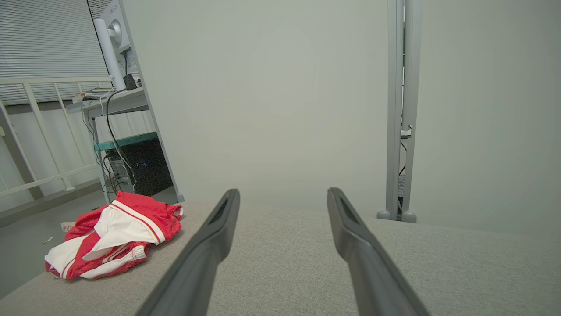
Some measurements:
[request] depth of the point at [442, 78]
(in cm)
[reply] Around 50.1 cm
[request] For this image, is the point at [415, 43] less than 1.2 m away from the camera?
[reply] Yes
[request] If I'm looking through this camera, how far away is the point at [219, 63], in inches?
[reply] Around 29.3 in
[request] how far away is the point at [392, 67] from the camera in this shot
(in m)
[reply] Around 0.537 m
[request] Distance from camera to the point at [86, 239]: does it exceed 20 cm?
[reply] Yes
